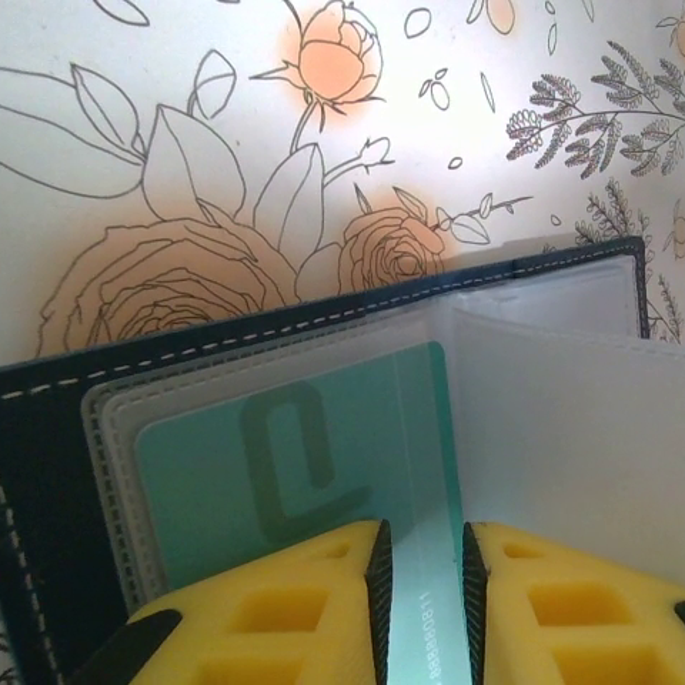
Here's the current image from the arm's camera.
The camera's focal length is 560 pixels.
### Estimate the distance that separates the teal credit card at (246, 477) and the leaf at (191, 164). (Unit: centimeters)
~4.7 cm

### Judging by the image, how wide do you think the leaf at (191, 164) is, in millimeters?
13 mm, roughly.

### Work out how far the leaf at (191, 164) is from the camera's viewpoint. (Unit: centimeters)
About 8.3 cm.

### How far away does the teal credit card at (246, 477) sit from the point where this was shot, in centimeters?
8.1 cm.

